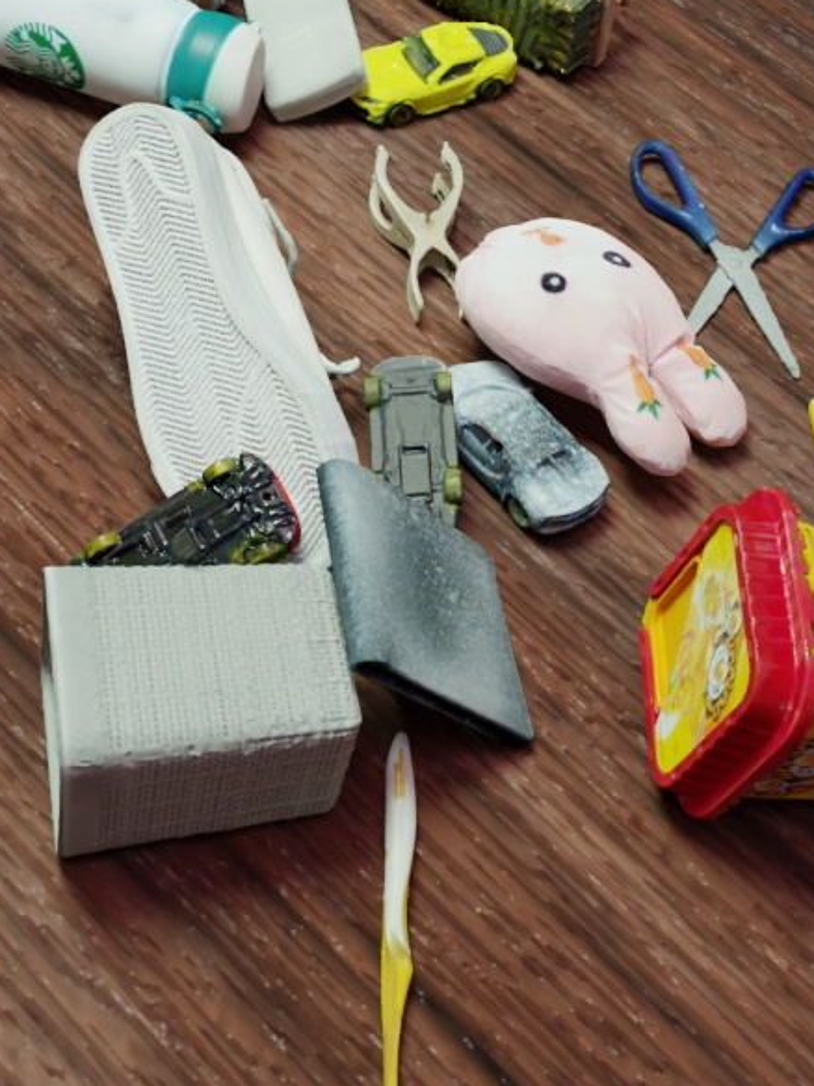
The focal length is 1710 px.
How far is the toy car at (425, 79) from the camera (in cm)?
96.2
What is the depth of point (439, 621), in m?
0.700
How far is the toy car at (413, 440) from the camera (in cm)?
78.3
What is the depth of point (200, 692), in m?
0.627
